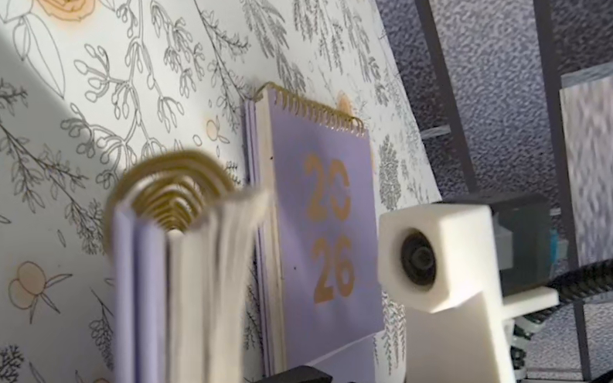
### Of the spot at (95,234) and the spot at (395,107), which has the smaller depth?
spot at (95,234)

### Which is nearer to us in this shot, the spot at (284,262) or the spot at (64,49)?
spot at (64,49)

### Is it the spot at (234,131) or the spot at (394,151) that's closer to the camera?
spot at (234,131)

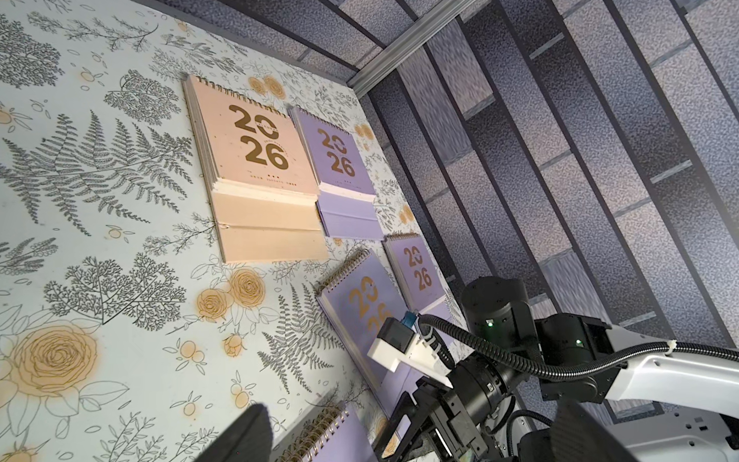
### Of the spot at (308,113) and the spot at (394,147), which has the smaller depth?
spot at (308,113)

### Which is nearer to us in this shot, the spot at (507,377) or the spot at (96,393)?
spot at (96,393)

### Is it the spot at (361,164) or the spot at (67,12) that's closer to the camera?
spot at (67,12)

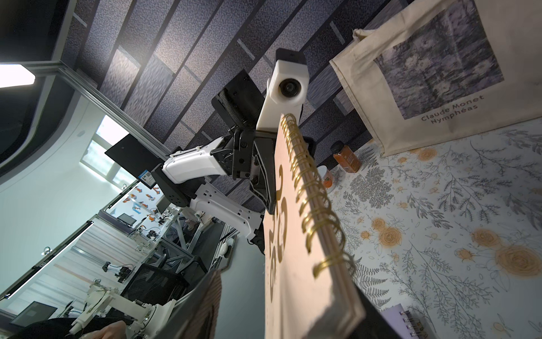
### Which is nearer to us in this shot, the spot at (468,14) or the spot at (345,137)?
spot at (468,14)

### Is it the spot at (159,327) or the spot at (247,94) that's closer to the camera?
spot at (247,94)

